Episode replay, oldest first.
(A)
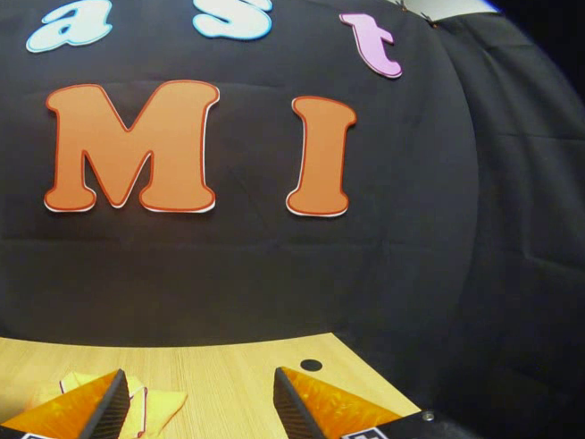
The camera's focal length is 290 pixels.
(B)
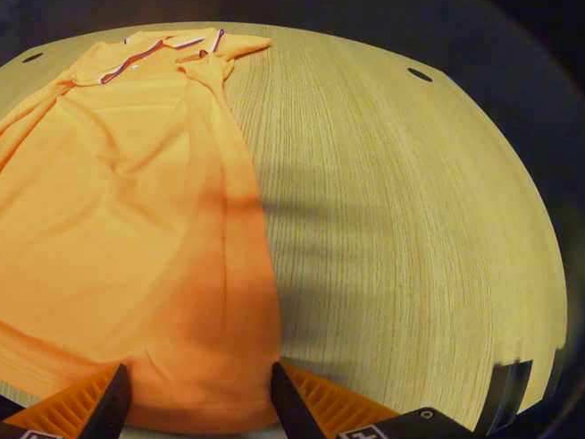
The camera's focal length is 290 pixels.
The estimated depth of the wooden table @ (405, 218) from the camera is 8.3 inches.
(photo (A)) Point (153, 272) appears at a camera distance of 20.6 inches.
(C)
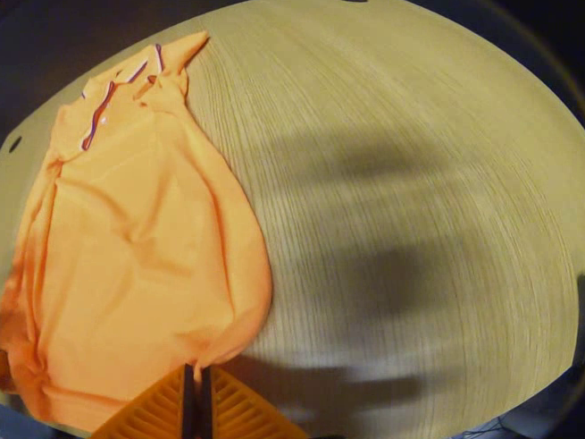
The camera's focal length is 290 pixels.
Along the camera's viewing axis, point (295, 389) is 5.2 inches out.
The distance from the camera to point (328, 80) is 9.3 inches.
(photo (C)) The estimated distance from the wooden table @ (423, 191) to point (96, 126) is 14.3 inches.
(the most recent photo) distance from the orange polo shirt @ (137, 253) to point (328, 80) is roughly 9.2 inches
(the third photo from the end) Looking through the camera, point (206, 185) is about 21.0 inches away.
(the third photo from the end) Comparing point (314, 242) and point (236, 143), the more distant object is point (314, 242).
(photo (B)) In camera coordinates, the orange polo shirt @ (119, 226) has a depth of 5.8 inches.
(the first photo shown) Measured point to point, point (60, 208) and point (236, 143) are 15.0 inches apart.
